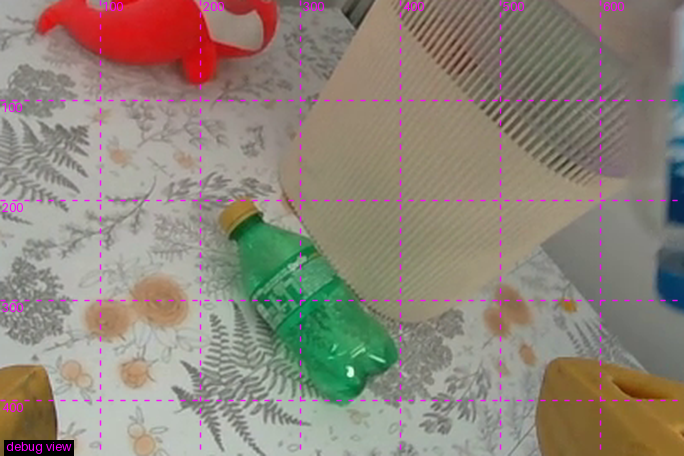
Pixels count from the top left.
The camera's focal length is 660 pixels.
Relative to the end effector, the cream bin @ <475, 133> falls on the right.
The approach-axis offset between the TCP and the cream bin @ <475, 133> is thirteen inches.
